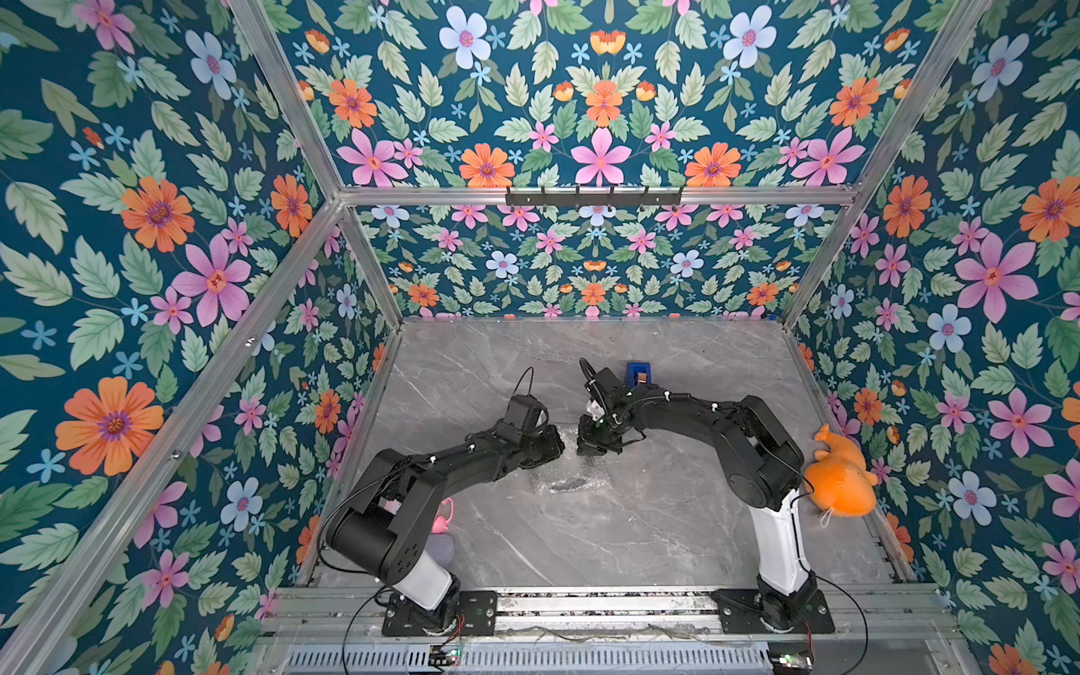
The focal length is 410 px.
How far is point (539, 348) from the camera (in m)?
1.161
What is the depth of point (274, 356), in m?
0.786
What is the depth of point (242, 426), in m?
0.713
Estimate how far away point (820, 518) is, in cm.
82.6
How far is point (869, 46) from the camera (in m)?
0.746
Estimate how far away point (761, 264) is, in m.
1.125
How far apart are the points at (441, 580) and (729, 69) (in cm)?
101.4
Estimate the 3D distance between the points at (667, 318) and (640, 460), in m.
0.494
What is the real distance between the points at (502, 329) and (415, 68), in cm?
63.7
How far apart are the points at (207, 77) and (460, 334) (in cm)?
71.6
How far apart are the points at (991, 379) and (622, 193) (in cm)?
75.8
